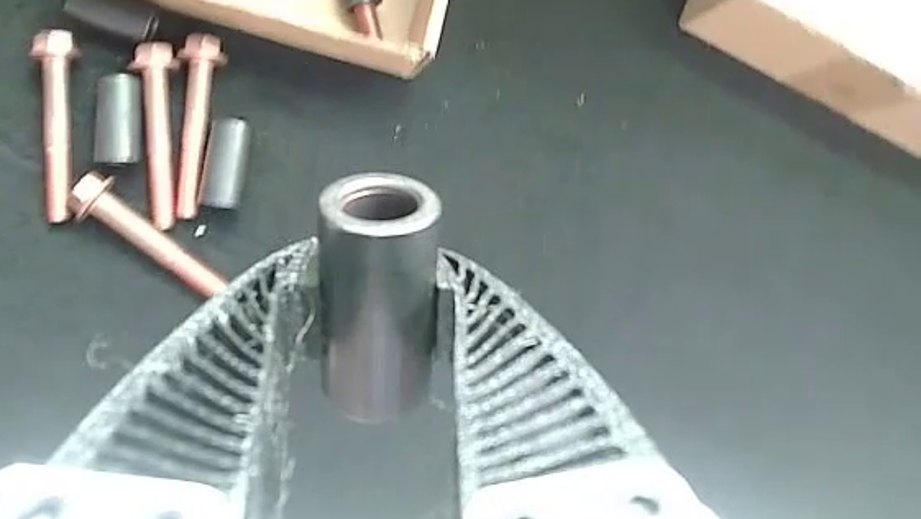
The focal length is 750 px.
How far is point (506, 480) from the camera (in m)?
0.082
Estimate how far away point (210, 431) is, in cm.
8.9
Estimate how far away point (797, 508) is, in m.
0.349
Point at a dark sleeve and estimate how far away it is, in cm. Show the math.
Location: (380, 319)
Opposite edges: (380, 173), (380, 422)
Apparent size = 422 - 173 = 249 px
True size ≈ 4.2 cm
Distance = focal length · true size / apparent size = 750 · 4.2 / 249 = 12.7 cm
